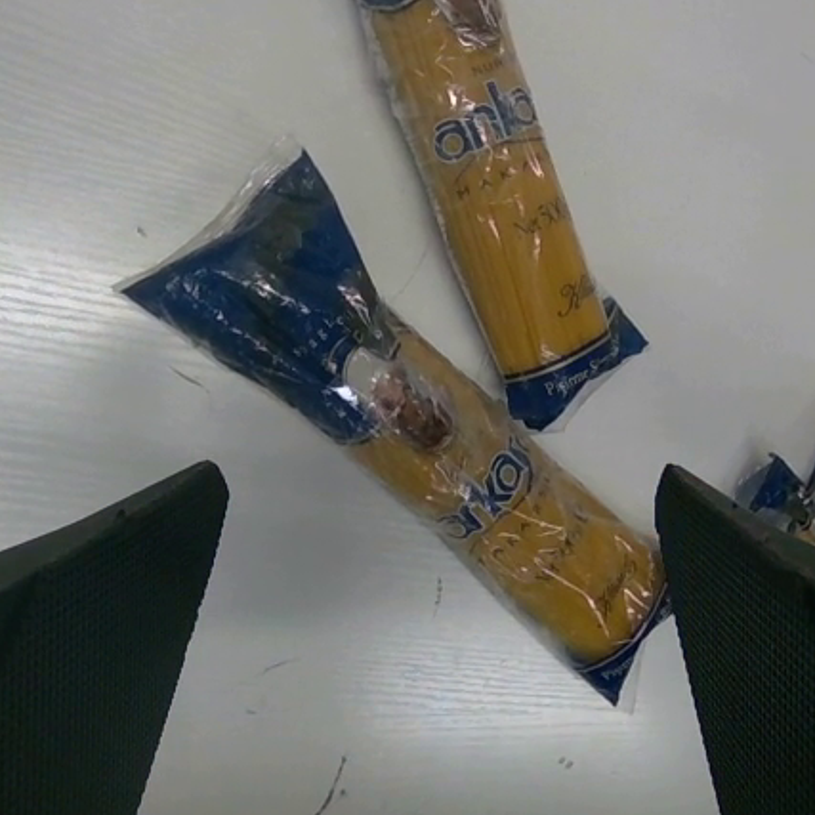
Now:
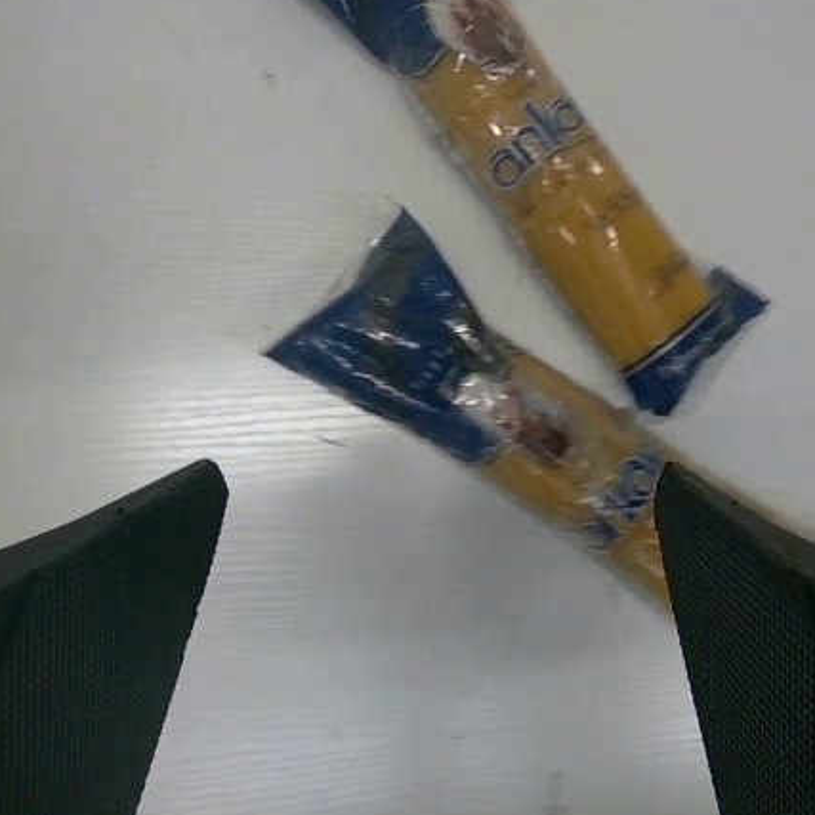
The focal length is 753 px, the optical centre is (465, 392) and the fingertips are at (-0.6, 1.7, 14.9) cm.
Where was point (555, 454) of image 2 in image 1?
[432, 442]
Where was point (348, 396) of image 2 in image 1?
[215, 352]
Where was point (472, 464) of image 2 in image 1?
[342, 442]
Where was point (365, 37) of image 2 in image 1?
out of view
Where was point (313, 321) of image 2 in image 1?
[188, 263]
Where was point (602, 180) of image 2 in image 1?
[540, 184]
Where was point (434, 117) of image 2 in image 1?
[387, 60]
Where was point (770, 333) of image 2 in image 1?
[638, 371]
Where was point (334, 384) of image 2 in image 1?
[202, 338]
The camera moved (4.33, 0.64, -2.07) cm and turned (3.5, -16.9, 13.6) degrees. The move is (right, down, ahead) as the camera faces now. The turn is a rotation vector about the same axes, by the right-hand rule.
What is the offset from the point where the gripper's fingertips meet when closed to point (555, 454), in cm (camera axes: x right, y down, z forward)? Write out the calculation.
Same point in image 1: (432, 442)
Lens distortion: small
Without the rotation = (432, 442) rotated by (-3.5, 16.9, -13.6) degrees = (676, 470)
Shift in x = 676 − 555 = 121 px
Pixels from centre = 676 − 465 = 211 px
Depth = (focal length × move right − pixels from centre × move ahead) / shift = (753 × 4.33 − 211 × (-2.07)) / 121 = (3260.49 − (-436.77)) / 121 = 3697.26 / 121 = 30.6 cm
Right of the camera = (x − centre x) × depth / focal length = (555 − 465) × 30.6 / 753 = 3.7 cm
Down from the camera = (y − centre y) × depth / focal length = (454 − 392) × 30.6 / 753 = 2.5 cm
Offset = (right, down, depth) − fingertips = (3.7, 2.5, 30.6) − (-0.6, 1.7, 14.9) = (4.3, 0.8, 15.7) cm
Would closing now pinch that exact spot? no
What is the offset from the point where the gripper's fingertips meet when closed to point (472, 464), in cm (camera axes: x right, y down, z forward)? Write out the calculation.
Same point in image 1: (342, 442)
Lens distortion: small
Without the rotation = (342, 442) rotated by (-3.5, 16.9, -13.6) degrees = (585, 489)
Shift in x = 585 − 472 = 113 px
Pixels from centre = 585 − 465 = 120 px
Depth = (focal length × move right − pixels from centre × move ahead) / shift = (753 × 4.33 − 120 × (-2.07)) / 113 = (3260.49 − (-248.4)) / 113 = 3508.89 / 113 = 31.1 cm
Right of the camera = (x − centre x) × depth / focal length = (472 − 465) × 31.1 / 753 = 0.3 cm
Down from the camera = (y − centre y) × depth / focal length = (464 − 392) × 31.1 / 753 = 3.0 cm
Offset = (right, down, depth) − fingertips = (0.3, 3.0, 31.1) − (-0.6, 1.7, 14.9) = (0.9, 1.3, 16.2) cm
Would closing now pinch that exact spot? no
